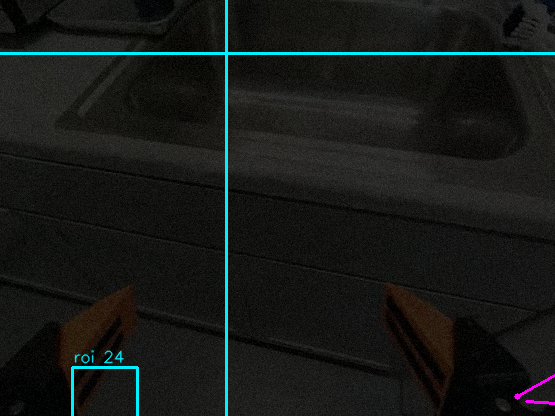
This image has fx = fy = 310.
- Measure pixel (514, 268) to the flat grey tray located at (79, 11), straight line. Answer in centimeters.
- About 79.2 centimetres, straight-line.
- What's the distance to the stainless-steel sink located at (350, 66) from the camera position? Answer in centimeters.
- 69.7 centimetres.
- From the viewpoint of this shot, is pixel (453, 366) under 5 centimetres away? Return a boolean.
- false
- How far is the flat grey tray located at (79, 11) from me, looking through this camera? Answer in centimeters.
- Looks like 55.8 centimetres.
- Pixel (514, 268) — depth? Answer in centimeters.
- That's 39.1 centimetres.
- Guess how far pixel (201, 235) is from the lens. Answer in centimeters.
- About 47.7 centimetres.
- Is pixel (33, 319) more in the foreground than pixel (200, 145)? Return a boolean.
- false
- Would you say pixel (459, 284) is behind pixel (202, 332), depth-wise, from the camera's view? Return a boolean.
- false
